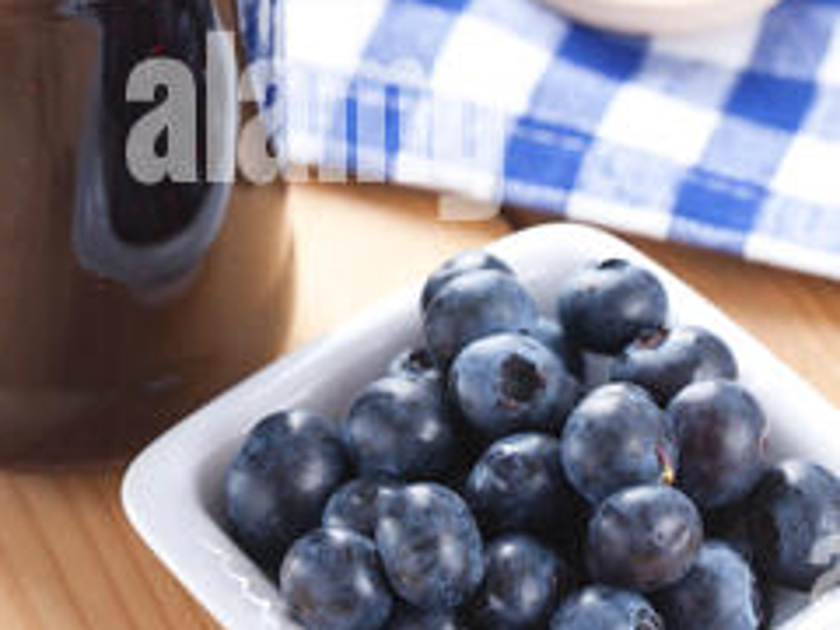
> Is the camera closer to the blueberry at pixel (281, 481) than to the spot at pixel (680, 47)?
yes
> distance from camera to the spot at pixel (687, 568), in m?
0.403 m
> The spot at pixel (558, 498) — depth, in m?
0.411 m
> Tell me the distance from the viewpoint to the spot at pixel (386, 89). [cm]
49.8 cm
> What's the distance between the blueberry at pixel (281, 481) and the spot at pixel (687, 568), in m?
0.047 m
